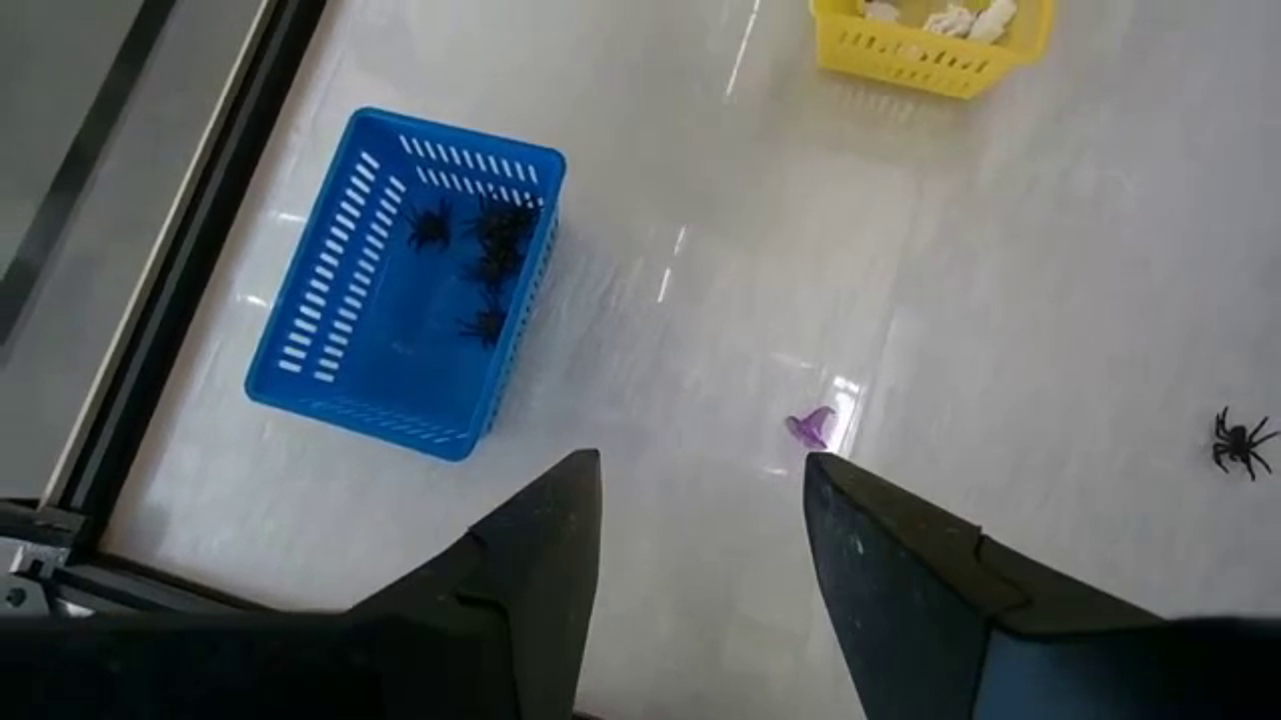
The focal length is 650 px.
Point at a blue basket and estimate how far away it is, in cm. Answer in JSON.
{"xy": [371, 363], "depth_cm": 34.9}
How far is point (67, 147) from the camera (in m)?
1.369
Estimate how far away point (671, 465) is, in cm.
33.4
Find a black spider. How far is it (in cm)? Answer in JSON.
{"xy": [1237, 443], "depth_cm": 31.6}
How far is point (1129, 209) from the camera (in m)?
0.342
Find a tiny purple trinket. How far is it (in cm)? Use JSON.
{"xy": [803, 427], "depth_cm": 33.3}
